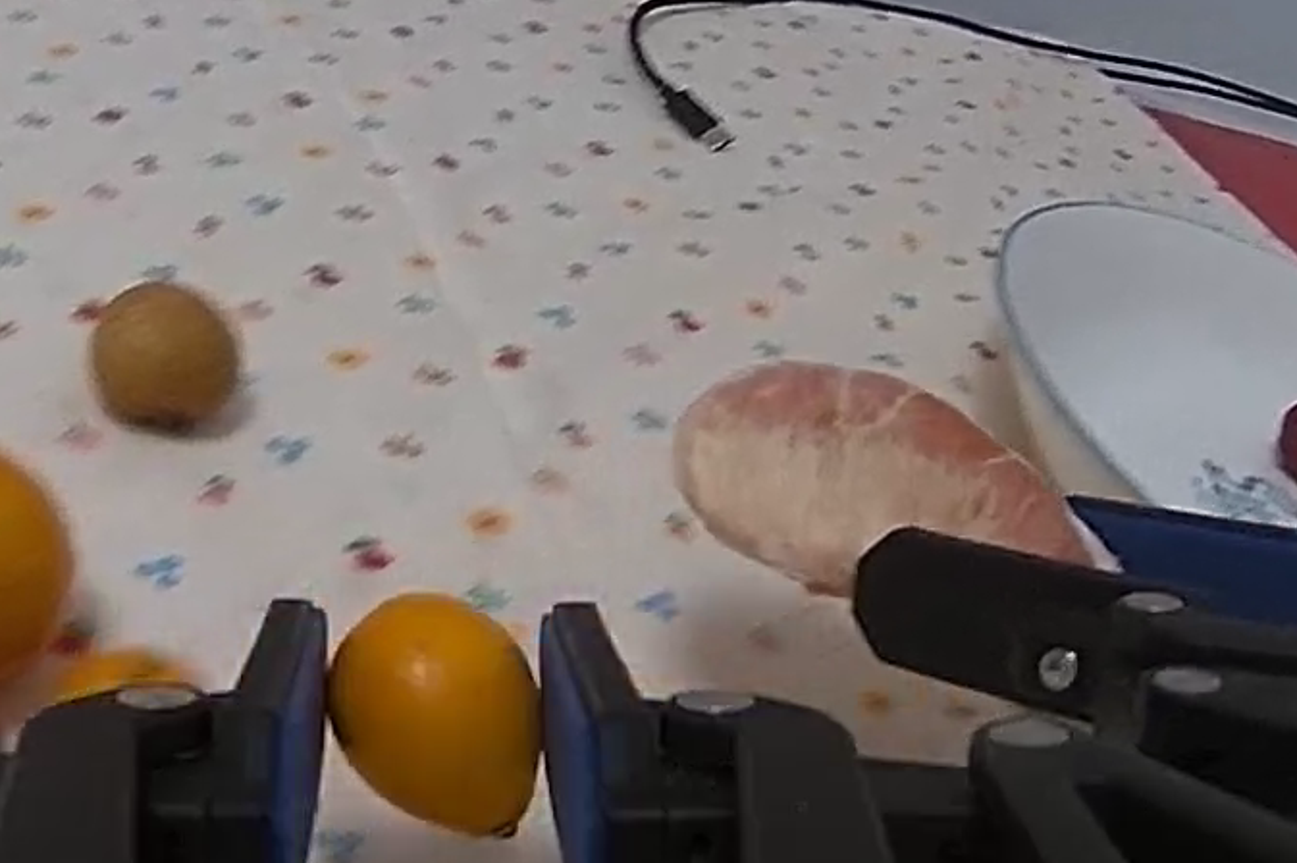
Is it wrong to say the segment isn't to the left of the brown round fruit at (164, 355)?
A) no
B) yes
A
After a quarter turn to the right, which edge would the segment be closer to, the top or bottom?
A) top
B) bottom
B
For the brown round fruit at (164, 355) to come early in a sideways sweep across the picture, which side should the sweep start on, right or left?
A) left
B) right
A
